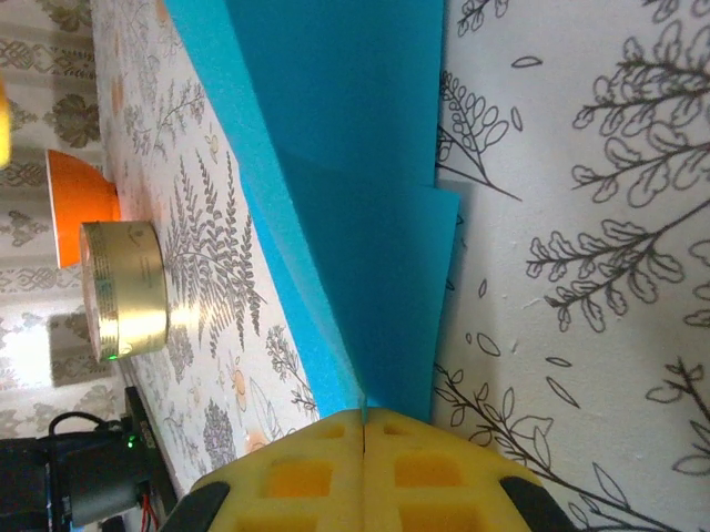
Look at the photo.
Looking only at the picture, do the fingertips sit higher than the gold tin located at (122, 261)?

No.

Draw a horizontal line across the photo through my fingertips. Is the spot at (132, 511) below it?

Yes.

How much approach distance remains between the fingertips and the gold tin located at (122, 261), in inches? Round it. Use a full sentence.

The remaining forward travel before the fingers are even with the gold tin located at (122, 261) is 7 in.

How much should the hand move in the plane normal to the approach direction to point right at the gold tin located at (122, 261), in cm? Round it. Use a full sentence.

The sideways and vertical offset from the gripper's axis to the gold tin located at (122, 261) is 15 cm to the left and 4 cm down.

